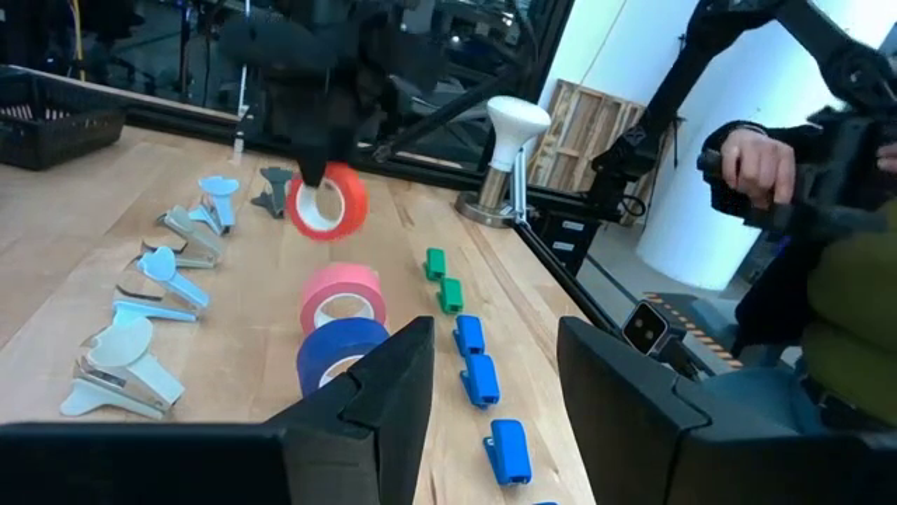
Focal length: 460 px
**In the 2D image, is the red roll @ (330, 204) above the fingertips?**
yes

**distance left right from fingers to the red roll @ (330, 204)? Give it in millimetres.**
118 mm left

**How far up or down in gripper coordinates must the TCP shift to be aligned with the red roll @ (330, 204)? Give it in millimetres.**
36 mm down

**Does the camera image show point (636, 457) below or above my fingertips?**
below

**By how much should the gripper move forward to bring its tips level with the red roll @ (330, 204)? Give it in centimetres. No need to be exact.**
29 cm

